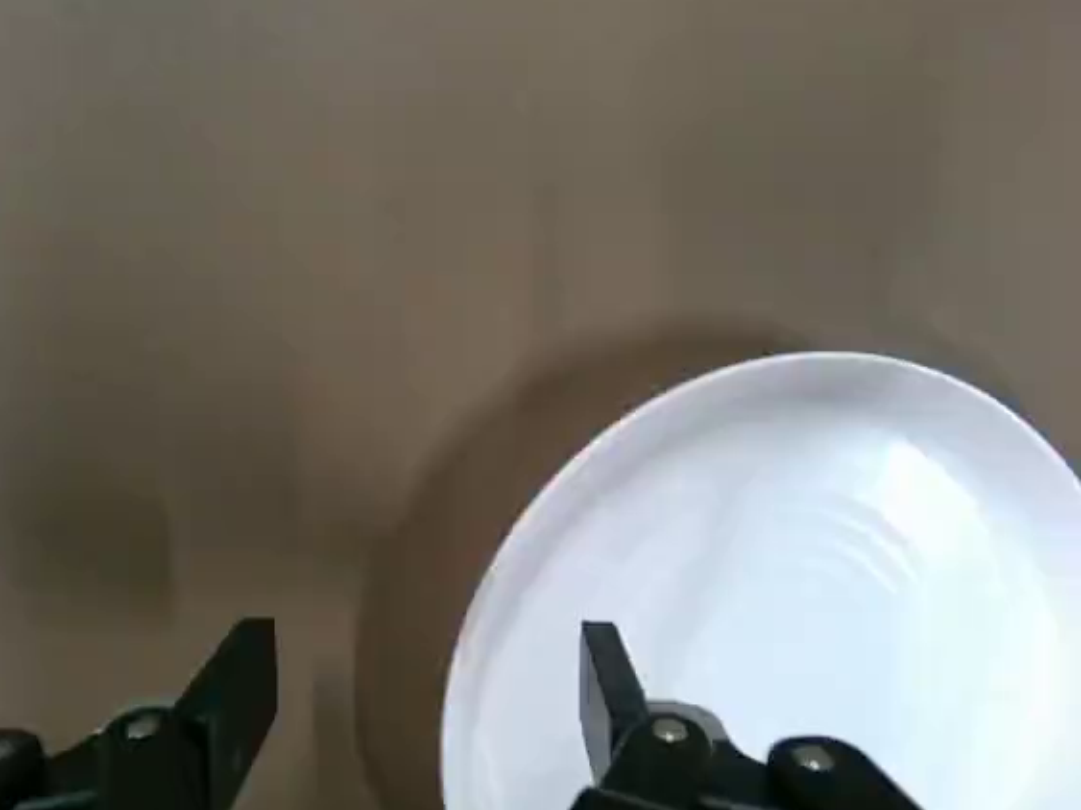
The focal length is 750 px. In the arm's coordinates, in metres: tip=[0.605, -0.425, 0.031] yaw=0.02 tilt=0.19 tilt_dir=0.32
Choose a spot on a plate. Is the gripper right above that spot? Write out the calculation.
Plate: pixel (826, 542)
Where the gripper would land: (416, 600)
Error right in the image ≈ 0.107 m
Error up in the image ≈ 0.012 m
Image right, in the arm's axes = (cos(yaw), sin(yaw)) = (cos(0.02), sin(0.02)) = (1.000, 0.020)
Image up, in the arm's axes = (-sin(yaw), cos(yaw)) = (-0.020, 1.000)
Move = error right × image right + error up × image up = 0.107 × (1.000, 0.020) + 0.012 × (-0.020, 1.000) = (0.107, 0.014) m
New position = tip + move = (0.605, -0.425) + (0.107, 0.014) = (0.712, -0.411) m
Length of the move = √(0.107² + 0.014²) = 0.108 m
Lined up (within 0.02 m)? 0.108 ≥ 0.02, so no
